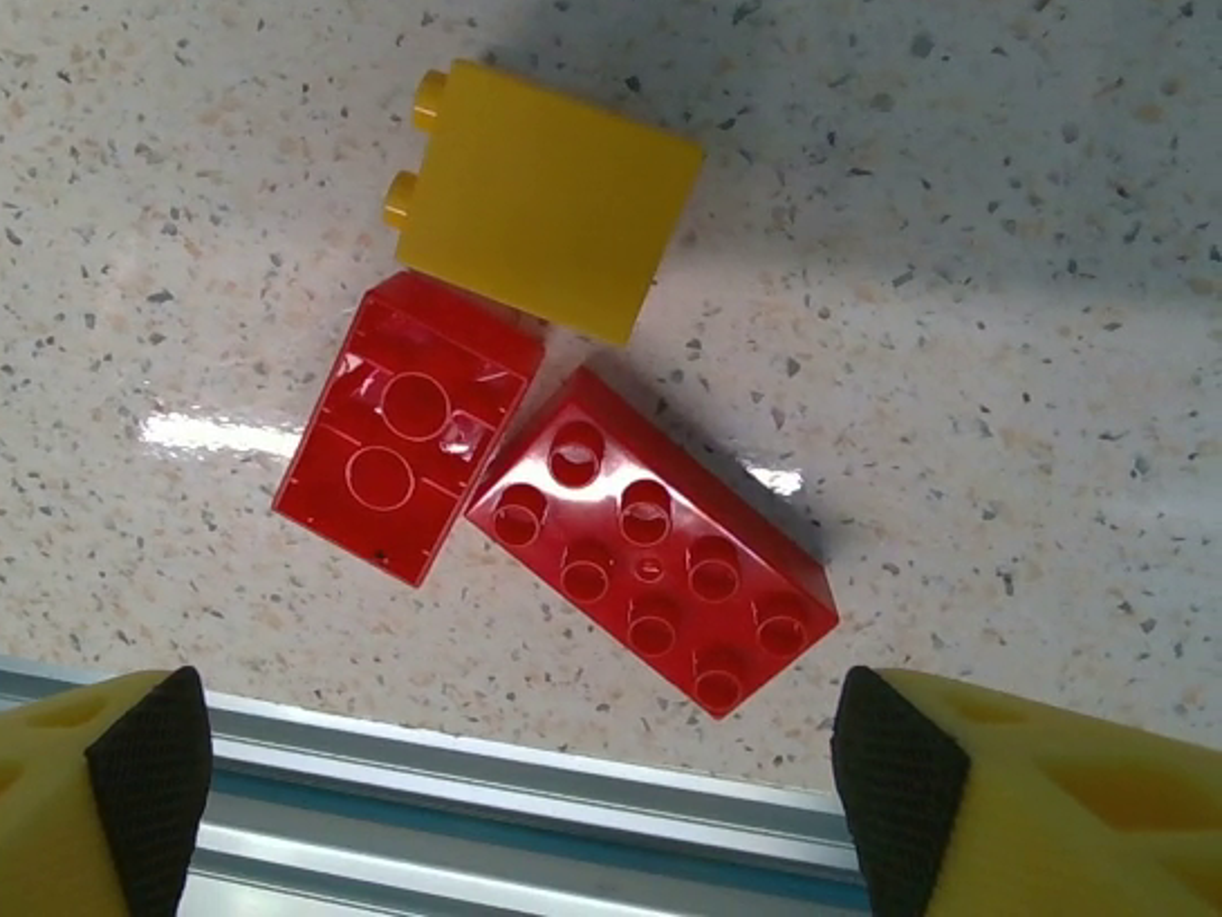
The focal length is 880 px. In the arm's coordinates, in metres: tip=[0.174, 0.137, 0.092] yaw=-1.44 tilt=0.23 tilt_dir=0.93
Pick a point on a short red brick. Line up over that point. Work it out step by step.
Short red brick: at (404, 429)
Where the gripper would land: (581, 477)
Gap right in the image ≈ -0.030 m
Gap up in the image ≈ 0.009 m
Image right, in the arm's axes = (cos(yaw), sin(yaw)) = (cos(-1.44), sin(-1.44)) = (0.130, -0.991)
Image up, in the arm's axes = (-sin(yaw), cos(yaw)) = (0.991, 0.130)
Move = gap right · image right + gap up · image up = -0.030 · (0.130, -0.991) + 0.009 · (0.991, 0.130) = (0.005, 0.031) m
New position = tip + move = (0.174, 0.137) + (0.005, 0.031) = (0.179, 0.168) m
Distance to move = √(0.005² + 0.031²) = 0.031 m
Lined up before the move (within 0.02 m)? 0.031 ≥ 0.02, so no
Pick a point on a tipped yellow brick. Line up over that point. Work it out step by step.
Tipped yellow brick: at (550, 196)
Where the gripper would land: (581, 477)
Gap right in the image ≈ -0.004 m
Gap up in the image ≈ 0.050 m
Image right, in the arm's axes = (cos(yaw), sin(yaw)) = (cos(-1.44), sin(-1.44)) = (0.130, -0.991)
Image up, in the arm's axes = (-sin(yaw), cos(yaw)) = (0.991, 0.130)
Move = gap right · image right + gap up · image up = -0.004 · (0.130, -0.991) + 0.050 · (0.991, 0.130) = (0.049, 0.010) m
New position = tip + move = (0.174, 0.137) + (0.049, 0.010) = (0.223, 0.147) m
Distance to move = √(0.049² + 0.010²) = 0.050 m
Lined up before the move (within 0.02 m)? 0.050 ≥ 0.02, so no
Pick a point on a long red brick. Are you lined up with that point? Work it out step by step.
Long red brick: at (651, 570)
Where the gripper would land: (581, 477)
Gap right in the image ≈ 0.013 m
Gap up in the image ≈ -0.017 m
Image right, in the arm's axes = (cos(yaw), sin(yaw)) = (cos(-1.44), sin(-1.44)) = (0.130, -0.991)
Image up, in the arm's axes = (-sin(yaw), cos(yaw)) = (0.991, 0.130)
Move = gap right · image right + gap up · image up = 0.013 · (0.130, -0.991) + (-0.017) · (0.991, 0.130) = (-0.015, -0.015) m
New position = tip + move = (0.174, 0.137) + (-0.015, -0.015) = (0.159, 0.122) m
Distance to move = √((-0.015)² + (-0.015)²) = 0.021 m
Lined up (within 0.02 m)? 0.021 ≥ 0.02, so no
